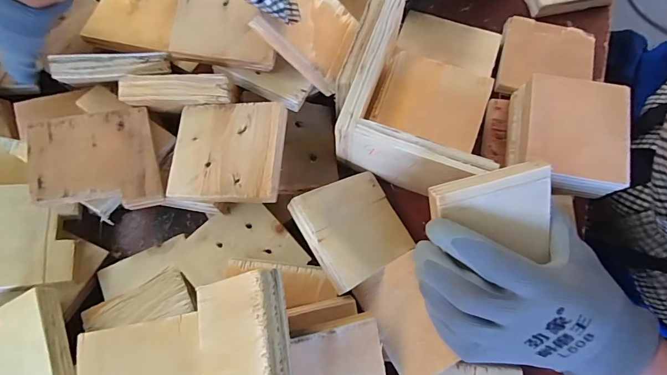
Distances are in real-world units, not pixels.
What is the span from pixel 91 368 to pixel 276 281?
0.514 feet

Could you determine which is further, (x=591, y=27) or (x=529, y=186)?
(x=591, y=27)

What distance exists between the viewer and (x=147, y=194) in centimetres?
30.2

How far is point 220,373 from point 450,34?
37.7 cm

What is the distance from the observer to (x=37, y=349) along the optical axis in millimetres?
278

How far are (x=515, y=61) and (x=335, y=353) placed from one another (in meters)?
0.334

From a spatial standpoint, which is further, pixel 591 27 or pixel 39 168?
pixel 591 27

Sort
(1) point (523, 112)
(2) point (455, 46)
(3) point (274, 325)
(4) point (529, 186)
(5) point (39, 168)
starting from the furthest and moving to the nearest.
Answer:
(2) point (455, 46) > (1) point (523, 112) > (5) point (39, 168) > (4) point (529, 186) > (3) point (274, 325)

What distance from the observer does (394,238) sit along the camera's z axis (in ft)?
1.102

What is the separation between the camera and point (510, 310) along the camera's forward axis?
251mm

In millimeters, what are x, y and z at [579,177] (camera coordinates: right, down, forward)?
(201, -8, 305)

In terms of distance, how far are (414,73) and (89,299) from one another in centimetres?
35.8

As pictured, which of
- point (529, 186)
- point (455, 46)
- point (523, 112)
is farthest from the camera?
point (455, 46)

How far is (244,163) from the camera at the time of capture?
0.297m

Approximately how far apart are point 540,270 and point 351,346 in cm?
14.2

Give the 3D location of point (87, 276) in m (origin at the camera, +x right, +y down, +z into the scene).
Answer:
(-0.221, 0.080, 0.337)

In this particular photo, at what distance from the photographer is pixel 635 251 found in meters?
0.392

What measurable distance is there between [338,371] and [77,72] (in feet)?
1.009

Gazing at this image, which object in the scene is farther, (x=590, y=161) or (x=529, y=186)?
(x=590, y=161)

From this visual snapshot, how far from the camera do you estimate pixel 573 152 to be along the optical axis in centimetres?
31.2

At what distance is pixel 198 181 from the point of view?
30.3cm

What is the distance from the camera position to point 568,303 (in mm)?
246

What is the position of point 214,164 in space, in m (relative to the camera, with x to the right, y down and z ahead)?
(-0.096, -0.019, 0.303)
